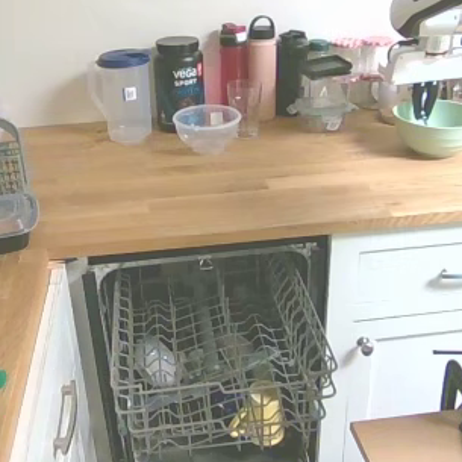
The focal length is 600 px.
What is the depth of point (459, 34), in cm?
117.4
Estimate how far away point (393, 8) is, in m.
1.182
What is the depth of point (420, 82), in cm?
133.2
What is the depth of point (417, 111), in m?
1.376
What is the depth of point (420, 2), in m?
1.100
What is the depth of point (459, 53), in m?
1.307
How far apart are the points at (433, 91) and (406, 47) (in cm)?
13.3
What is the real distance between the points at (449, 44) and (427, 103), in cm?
15.0
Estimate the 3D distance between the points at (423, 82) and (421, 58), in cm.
6.3
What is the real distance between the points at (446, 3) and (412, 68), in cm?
29.0
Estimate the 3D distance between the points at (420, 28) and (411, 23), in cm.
2.4
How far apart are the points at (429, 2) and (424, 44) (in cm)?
21.8
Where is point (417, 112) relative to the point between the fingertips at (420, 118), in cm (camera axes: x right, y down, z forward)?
-1.1, -1.3, -0.9
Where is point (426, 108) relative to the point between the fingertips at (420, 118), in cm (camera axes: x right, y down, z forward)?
0.5, -2.3, -2.3
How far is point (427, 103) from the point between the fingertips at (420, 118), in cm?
4.3
